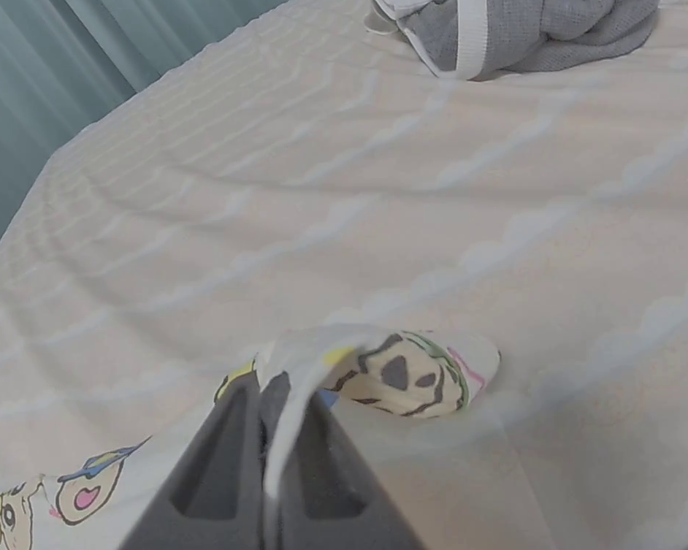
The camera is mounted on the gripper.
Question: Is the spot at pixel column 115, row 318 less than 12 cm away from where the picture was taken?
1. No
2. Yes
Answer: 1

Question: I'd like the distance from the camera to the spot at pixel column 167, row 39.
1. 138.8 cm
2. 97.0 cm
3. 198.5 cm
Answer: 2

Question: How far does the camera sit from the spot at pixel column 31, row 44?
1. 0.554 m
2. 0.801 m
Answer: 2

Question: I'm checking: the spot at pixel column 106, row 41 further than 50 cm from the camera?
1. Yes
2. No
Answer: 1

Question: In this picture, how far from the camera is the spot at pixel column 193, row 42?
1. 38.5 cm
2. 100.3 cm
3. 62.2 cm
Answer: 2

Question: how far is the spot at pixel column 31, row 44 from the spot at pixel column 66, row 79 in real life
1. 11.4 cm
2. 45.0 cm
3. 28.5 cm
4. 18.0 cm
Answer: 4

